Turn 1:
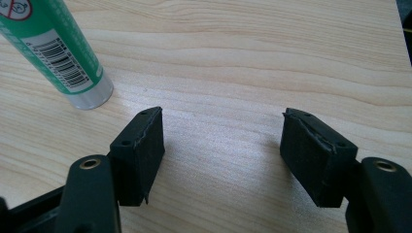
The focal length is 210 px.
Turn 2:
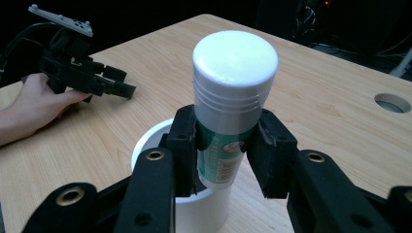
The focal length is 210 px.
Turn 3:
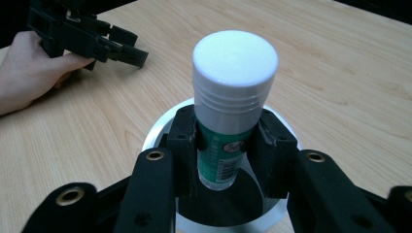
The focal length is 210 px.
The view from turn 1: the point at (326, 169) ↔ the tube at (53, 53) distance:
110 millimetres
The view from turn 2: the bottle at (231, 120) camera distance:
74 millimetres
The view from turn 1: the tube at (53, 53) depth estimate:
86 millimetres
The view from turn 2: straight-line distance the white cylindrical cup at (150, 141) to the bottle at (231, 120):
133 millimetres
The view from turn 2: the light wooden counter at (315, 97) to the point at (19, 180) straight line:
454 millimetres
